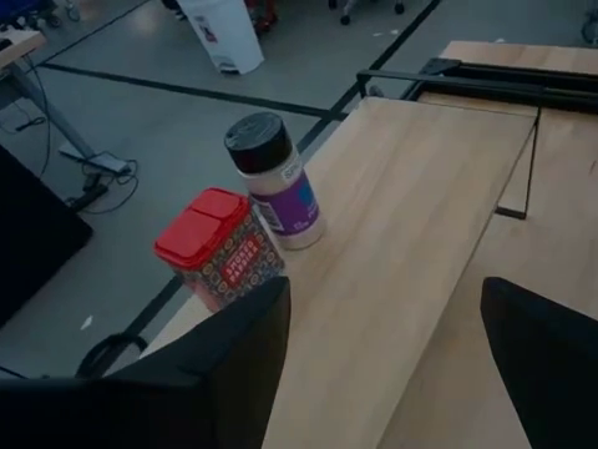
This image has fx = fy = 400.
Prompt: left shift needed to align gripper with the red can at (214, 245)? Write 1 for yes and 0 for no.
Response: 1

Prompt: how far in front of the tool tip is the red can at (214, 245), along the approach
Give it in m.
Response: Something like 0.153 m.

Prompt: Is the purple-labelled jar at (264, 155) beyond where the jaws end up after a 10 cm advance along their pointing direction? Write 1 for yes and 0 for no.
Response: 1

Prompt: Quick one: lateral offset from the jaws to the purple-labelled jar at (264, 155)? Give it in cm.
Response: Close to 7.1 cm to the left.

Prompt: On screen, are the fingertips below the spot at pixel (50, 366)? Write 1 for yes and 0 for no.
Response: 0.

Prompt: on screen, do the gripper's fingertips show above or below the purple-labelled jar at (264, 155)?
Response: In the photo, the gripper's fingertips are below the purple-labelled jar at (264, 155).

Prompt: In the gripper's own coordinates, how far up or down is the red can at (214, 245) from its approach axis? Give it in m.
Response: The gripper should go 0.047 m down.

